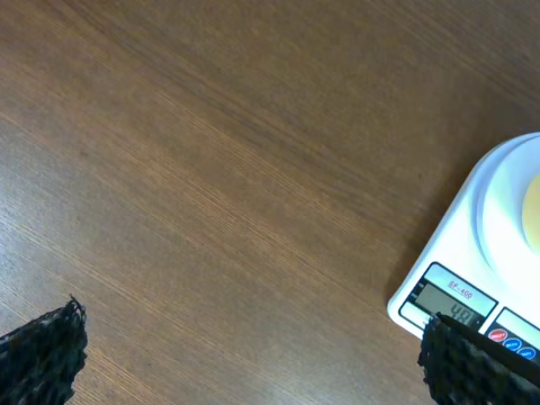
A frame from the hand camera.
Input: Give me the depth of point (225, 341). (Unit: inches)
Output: about 12.3 in
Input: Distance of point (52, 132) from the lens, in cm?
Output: about 30.8 cm
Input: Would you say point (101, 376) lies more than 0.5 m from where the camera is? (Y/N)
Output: N
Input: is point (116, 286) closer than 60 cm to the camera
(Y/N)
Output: Y
